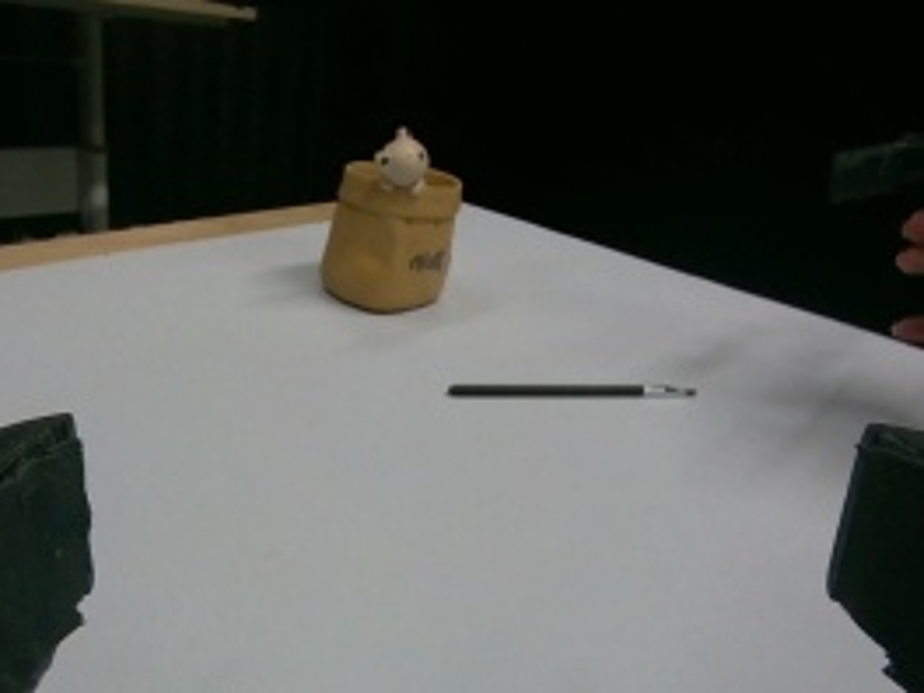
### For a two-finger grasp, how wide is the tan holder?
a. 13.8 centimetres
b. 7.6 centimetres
b.

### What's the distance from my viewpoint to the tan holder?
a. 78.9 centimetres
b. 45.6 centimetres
b.

